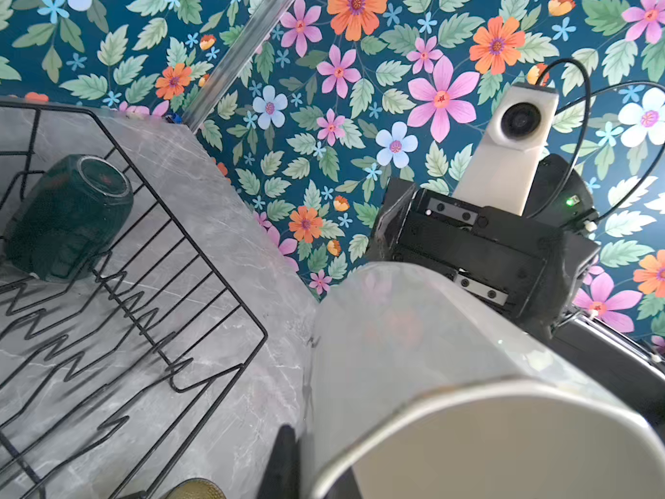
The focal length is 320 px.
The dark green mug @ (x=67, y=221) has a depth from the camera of 28.3 cm.
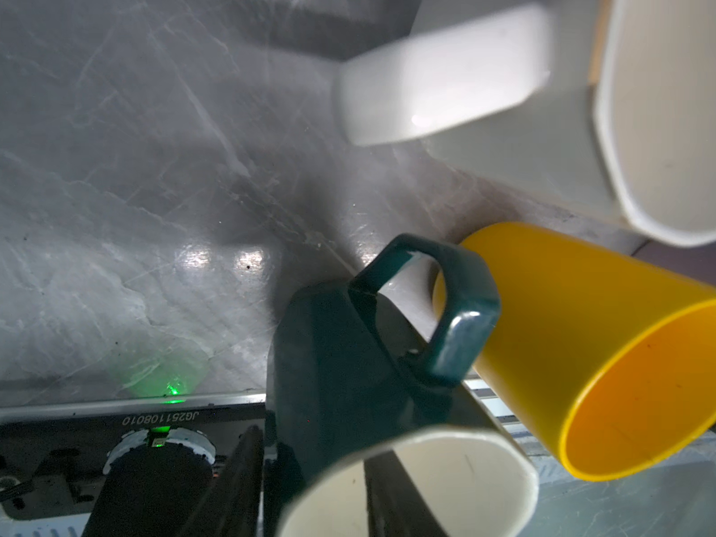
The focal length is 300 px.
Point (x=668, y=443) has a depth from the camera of 14.0 cm.
